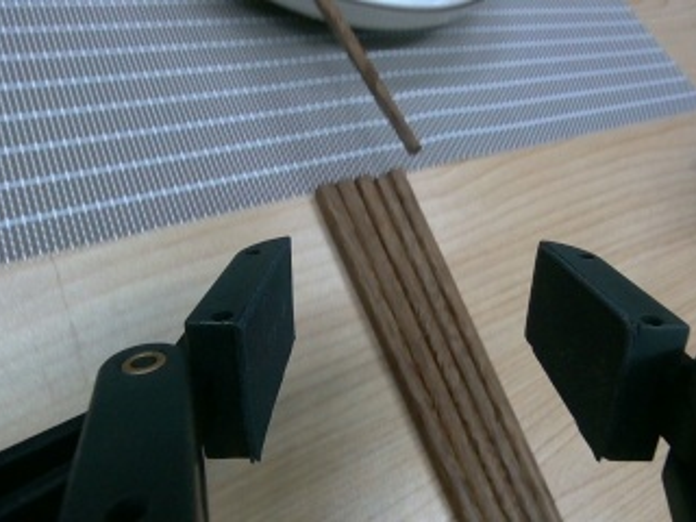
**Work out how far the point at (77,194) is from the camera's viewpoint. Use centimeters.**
14.9

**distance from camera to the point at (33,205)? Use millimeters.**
144

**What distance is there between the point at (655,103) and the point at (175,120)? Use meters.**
0.268

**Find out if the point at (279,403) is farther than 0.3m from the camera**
Nope

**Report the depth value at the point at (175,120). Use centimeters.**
17.0

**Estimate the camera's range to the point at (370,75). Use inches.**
6.1

